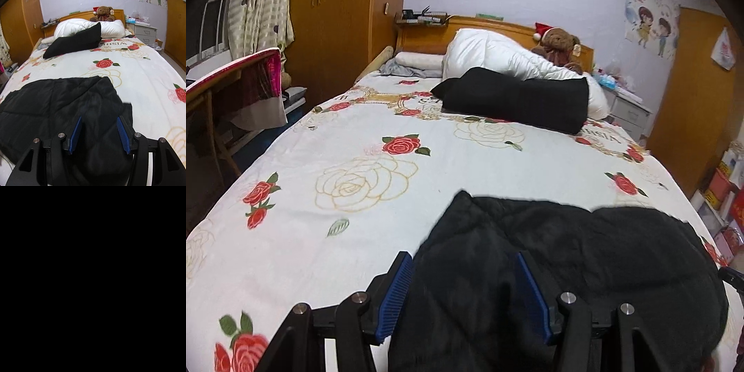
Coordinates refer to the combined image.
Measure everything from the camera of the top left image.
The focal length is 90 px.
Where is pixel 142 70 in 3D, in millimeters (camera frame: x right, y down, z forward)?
(228, -106, 349)

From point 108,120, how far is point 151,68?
1.250ft

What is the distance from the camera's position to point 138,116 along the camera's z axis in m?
0.207

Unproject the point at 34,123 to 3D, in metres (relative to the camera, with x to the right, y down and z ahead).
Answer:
(-0.108, 0.053, 0.127)

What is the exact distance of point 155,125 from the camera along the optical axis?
177mm

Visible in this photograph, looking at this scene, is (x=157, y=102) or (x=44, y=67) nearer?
(x=157, y=102)

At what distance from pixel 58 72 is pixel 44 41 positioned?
106.2cm

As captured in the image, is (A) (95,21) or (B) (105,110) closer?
(B) (105,110)

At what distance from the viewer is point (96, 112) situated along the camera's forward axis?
0.137 metres

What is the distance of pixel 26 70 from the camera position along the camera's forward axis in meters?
0.648

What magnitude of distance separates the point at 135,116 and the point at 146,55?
45.8cm

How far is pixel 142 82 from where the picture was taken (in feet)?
0.968

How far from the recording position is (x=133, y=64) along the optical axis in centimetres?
39.1

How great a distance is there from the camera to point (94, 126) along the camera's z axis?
12.1 cm

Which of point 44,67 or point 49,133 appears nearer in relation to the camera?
point 49,133

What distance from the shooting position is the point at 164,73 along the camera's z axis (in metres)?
0.318

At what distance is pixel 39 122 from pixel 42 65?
611 mm
